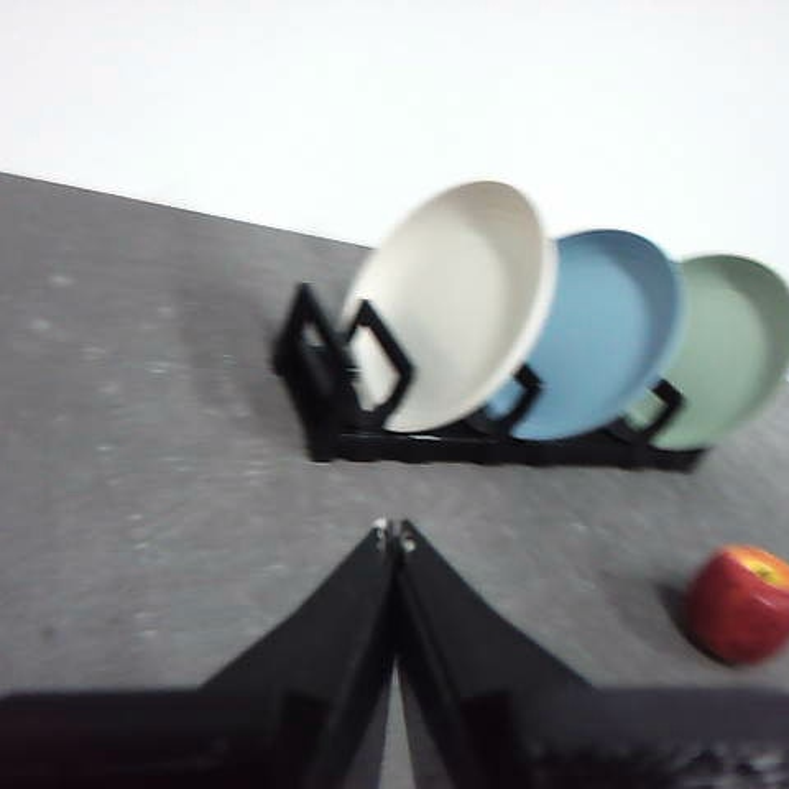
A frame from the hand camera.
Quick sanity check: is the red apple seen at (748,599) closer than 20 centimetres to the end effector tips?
Nope.

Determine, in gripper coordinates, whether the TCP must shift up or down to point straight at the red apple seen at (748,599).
Down.

